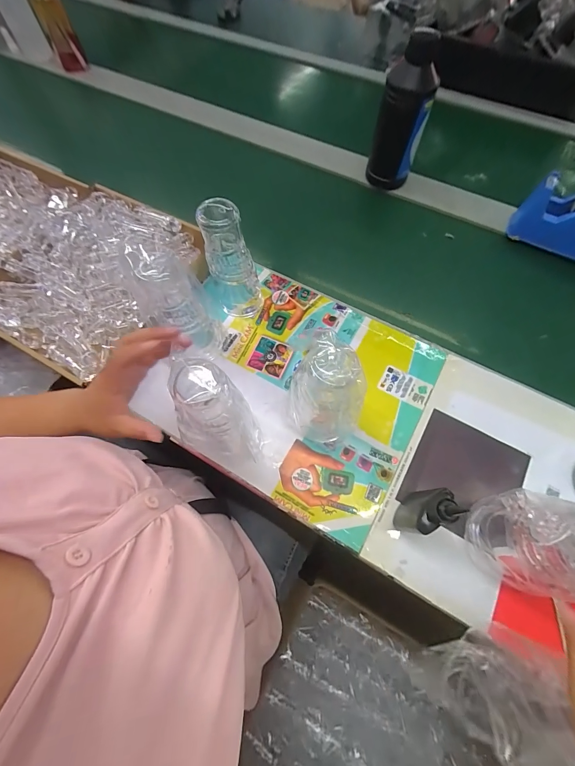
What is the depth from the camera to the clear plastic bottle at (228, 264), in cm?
48.5
